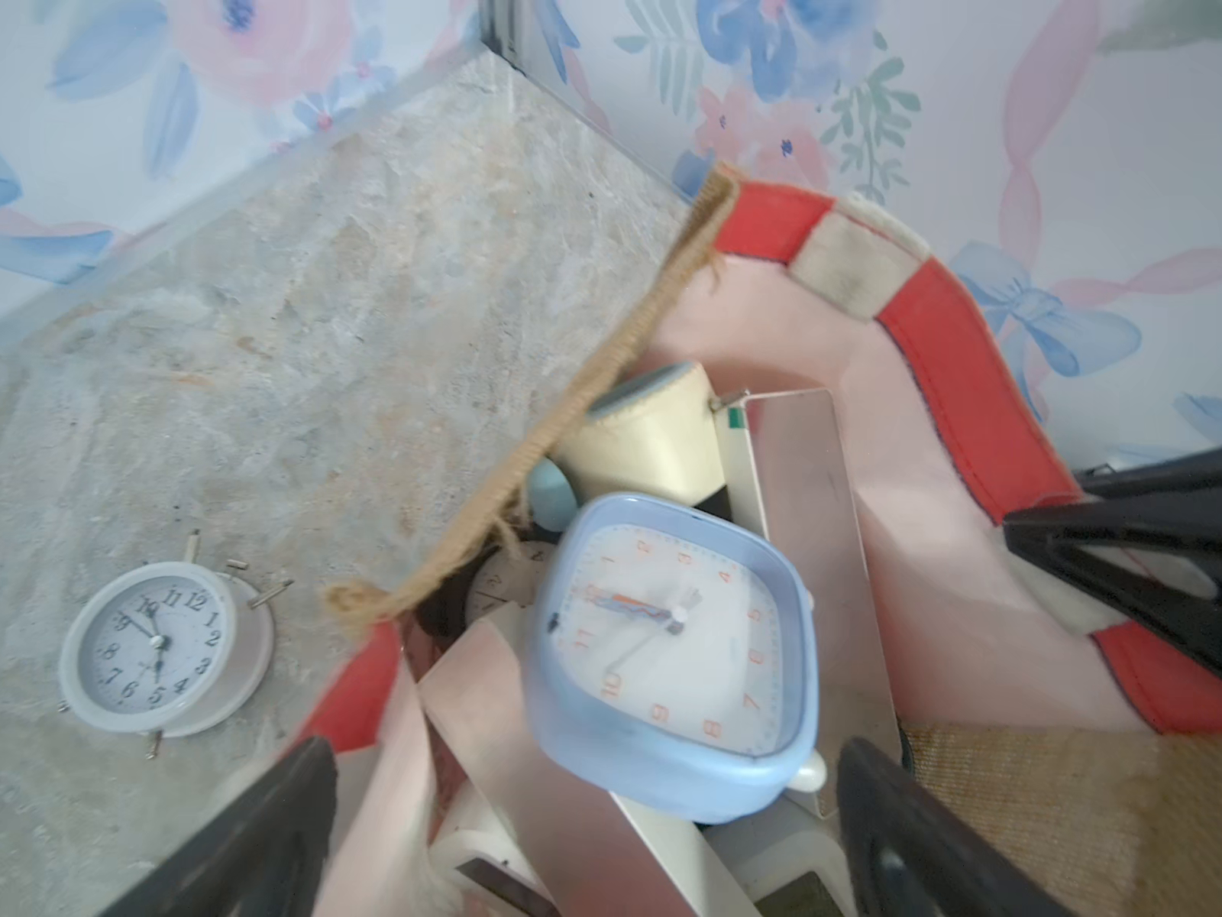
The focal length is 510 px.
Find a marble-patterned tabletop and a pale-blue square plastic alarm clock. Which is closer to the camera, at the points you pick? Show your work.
Marble-patterned tabletop: pixel (269, 318), depth ~ 39.1 cm
Pale-blue square plastic alarm clock: pixel (676, 659), depth ~ 16.8 cm
Compare the depths: 16.8 < 39.1
Closer to the camera: pale-blue square plastic alarm clock
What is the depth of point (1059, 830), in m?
0.166
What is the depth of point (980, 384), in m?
0.180
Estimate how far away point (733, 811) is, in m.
0.150
